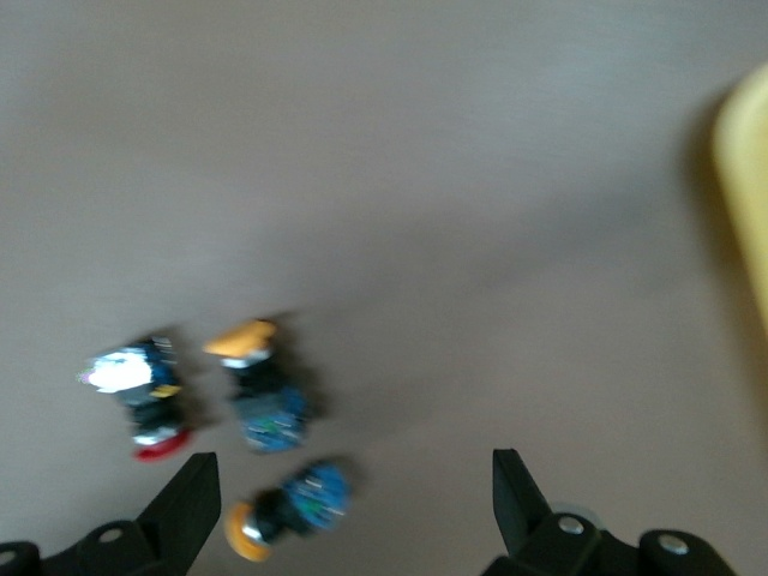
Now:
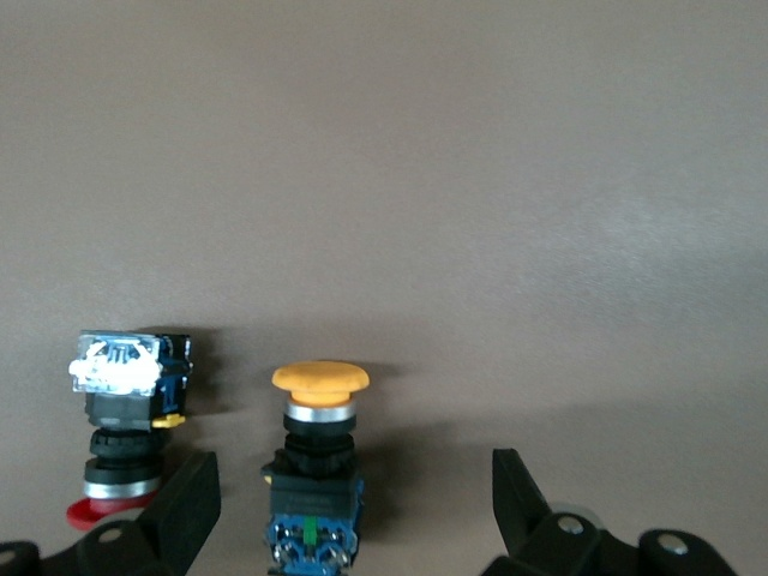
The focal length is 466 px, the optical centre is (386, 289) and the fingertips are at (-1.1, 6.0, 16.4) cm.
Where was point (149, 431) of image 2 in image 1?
[161, 401]
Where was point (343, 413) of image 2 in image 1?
[265, 354]
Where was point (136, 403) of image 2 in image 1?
[145, 388]
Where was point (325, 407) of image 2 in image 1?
[252, 355]
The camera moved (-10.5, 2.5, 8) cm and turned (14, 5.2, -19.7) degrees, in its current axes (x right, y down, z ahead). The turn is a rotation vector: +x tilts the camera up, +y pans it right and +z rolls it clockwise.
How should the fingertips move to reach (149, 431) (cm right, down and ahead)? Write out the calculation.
Same point in image 1: (161, 401)
Lens distortion: small
Corrected for the turn = (161, 401) rotated by (-14, -5.2, 19.7) degrees = (38, 434)
Shift in x = 38 - 149 = -111 px
Pixels from centre = 38 - 386 = -348 px
Depth = (focal length · move right - pixels from centre · move ahead) / shift = (466 · (-10.5) - (-348) · 8) / (-111) = (-4893 - (-2784)) / (-111) = -2109 / (-111) = 19.0 cm
Right of the camera = (x - centre x) · depth / focal length = (149 - 386) · 19.0 / 466 = -9.7 cm
Down from the camera = (y - centre y) · depth / focal length = (431 - 289) · 19.0 / 466 = 5.8 cm
Offset = (right, down, depth) - fingertips = (-9.7, 5.8, 19.0) - (-1.1, 6.0, 16.4) = (-8.6, -0.2, 2.6) cm
Would closing now pinch that exact spot? no
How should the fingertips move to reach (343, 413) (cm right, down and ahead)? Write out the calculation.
Same point in image 1: (265, 354)
Lens distortion: small
Corrected for the turn = (265, 354) rotated by (-14, -5.2, 19.7) degrees = (174, 420)
Shift in x = 174 - 343 = -169 px
Pixels from centre = 174 - 386 = -212 px
Depth = (focal length · move right - pixels from centre · move ahead) / shift = (466 · (-10.5) - (-212) · 8) / (-169) = (-4893 - (-1696)) / (-169) = -3197 / (-169) = 18.9 cm
Right of the camera = (x - centre x) · depth / focal length = (343 - 386) · 18.9 / 466 = -1.7 cm
Down from the camera = (y - centre y) · depth / focal length = (413 - 289) · 18.9 / 466 = 5.0 cm
Offset = (right, down, depth) - fingertips = (-1.7, 5.0, 18.9) - (-1.1, 6.0, 16.4) = (-0.6, -1.0, 2.5) cm
Would closing now pinch that exact spot? no
